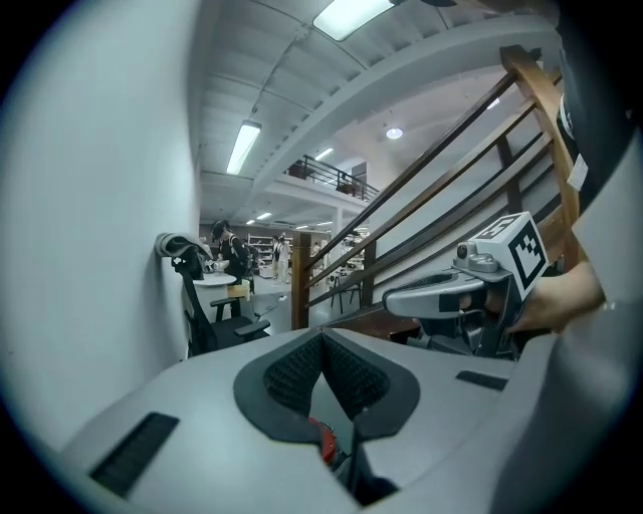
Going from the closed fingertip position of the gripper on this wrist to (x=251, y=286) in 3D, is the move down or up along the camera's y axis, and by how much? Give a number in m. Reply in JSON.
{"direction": "down", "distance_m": 0.448}

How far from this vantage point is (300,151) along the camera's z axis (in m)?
1.83

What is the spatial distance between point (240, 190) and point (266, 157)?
1.44 meters

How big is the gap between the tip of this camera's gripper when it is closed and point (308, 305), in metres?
1.66

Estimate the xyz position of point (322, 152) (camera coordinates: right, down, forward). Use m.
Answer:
(0.049, -3.330, 4.284)

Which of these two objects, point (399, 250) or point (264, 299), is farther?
point (264, 299)

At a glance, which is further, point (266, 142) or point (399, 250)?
point (266, 142)

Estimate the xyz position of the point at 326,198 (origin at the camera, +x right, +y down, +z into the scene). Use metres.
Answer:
(0.165, -1.740, 4.361)

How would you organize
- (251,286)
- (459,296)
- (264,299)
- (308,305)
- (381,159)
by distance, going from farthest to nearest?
(381,159) → (264,299) → (251,286) → (308,305) → (459,296)

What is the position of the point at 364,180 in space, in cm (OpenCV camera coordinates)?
(166.5, -291.6, 532.4)

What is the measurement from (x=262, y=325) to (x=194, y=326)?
0.51m

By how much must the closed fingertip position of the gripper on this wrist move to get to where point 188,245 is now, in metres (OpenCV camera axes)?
(-0.747, -0.115, 0.585)

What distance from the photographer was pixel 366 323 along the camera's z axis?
3.901ft

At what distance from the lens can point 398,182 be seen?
785mm

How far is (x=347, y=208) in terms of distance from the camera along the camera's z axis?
4.98 metres

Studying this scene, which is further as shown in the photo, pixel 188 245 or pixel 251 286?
pixel 251 286

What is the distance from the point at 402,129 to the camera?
334.9 centimetres

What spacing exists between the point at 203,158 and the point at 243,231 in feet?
12.03

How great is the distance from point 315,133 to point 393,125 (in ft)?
12.18

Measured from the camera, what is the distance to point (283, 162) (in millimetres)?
2120

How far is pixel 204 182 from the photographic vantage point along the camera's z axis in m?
2.60

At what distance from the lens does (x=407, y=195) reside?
2.26 meters

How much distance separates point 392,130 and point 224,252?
527.2 cm

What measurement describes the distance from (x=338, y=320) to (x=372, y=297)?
1.30m

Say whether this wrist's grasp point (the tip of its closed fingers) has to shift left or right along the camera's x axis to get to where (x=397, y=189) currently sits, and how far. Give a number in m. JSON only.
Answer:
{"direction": "right", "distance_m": 0.460}

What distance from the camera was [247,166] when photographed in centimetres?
252.5

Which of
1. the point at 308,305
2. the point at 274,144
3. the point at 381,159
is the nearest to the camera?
the point at 308,305
